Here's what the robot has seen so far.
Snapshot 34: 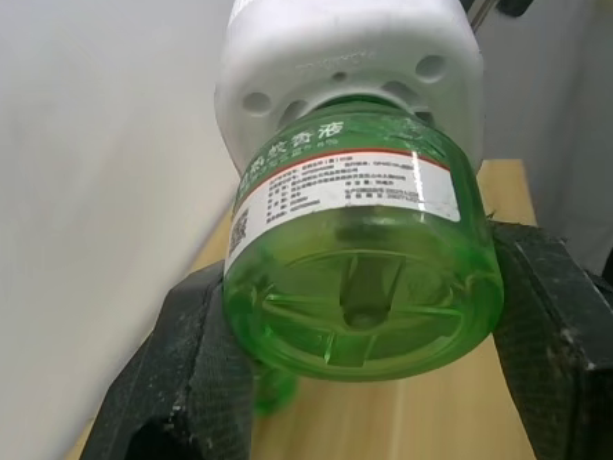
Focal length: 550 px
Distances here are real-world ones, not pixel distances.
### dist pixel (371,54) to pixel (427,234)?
1.6 inches

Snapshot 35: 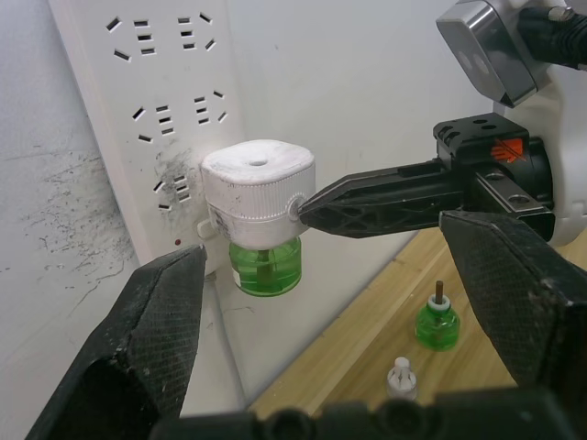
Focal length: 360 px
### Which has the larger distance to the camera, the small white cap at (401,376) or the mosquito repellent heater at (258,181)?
The small white cap

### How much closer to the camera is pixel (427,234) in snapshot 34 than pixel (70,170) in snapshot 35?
4.5 inches

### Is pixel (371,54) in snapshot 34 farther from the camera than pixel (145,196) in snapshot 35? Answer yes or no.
No

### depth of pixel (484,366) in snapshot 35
13.6 inches

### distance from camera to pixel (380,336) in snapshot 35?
15.4 inches

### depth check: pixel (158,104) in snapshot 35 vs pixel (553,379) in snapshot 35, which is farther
Pixel (158,104) in snapshot 35

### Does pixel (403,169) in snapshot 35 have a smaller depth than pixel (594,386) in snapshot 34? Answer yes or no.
No

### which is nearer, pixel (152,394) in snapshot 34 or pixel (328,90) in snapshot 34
Pixel (152,394) in snapshot 34

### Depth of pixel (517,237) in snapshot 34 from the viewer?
3.2 inches

